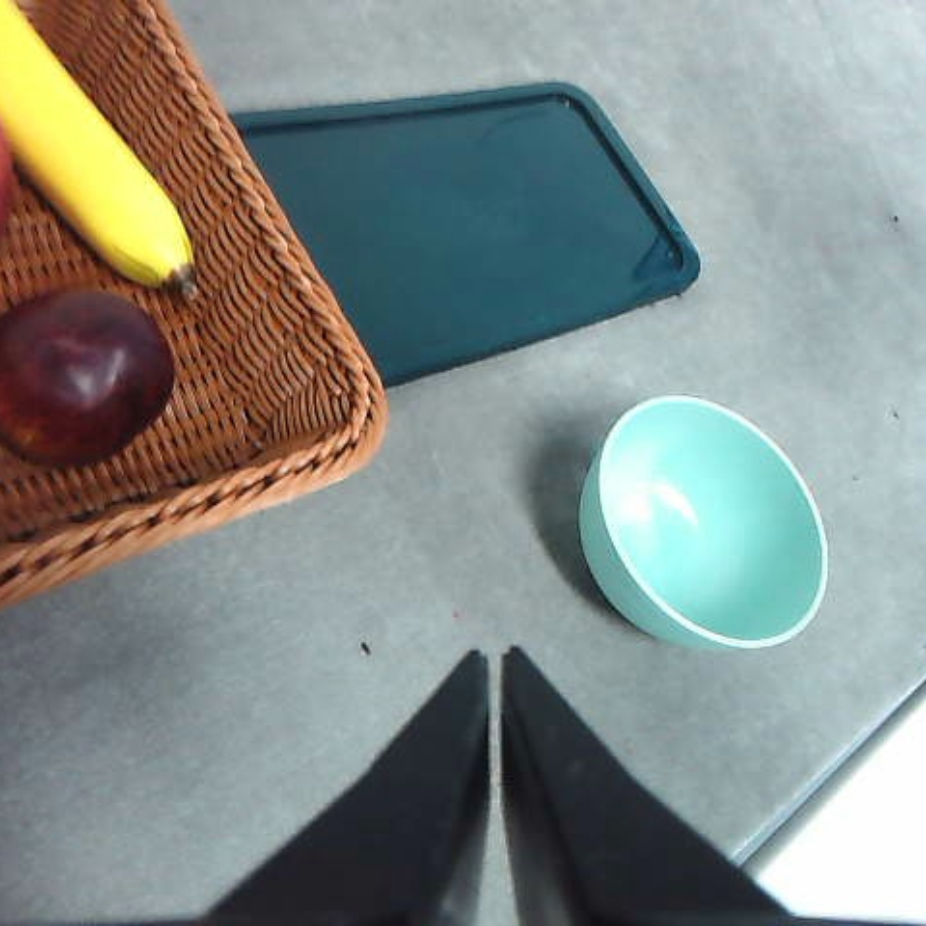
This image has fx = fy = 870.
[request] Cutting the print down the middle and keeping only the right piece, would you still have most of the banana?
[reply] no
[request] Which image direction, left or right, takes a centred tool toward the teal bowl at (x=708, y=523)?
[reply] right
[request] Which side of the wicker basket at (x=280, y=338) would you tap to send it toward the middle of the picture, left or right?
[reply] left
